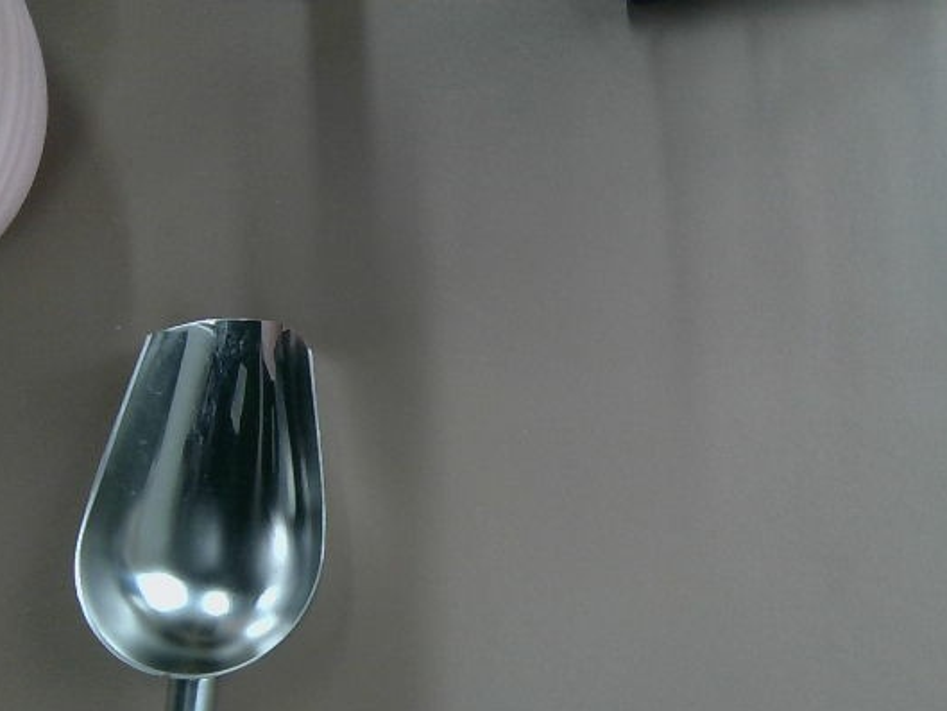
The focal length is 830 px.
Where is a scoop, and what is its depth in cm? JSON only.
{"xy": [201, 520], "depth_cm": 32.7}
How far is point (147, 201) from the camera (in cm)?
35.9
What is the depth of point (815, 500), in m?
0.362
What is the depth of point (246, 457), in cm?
33.7
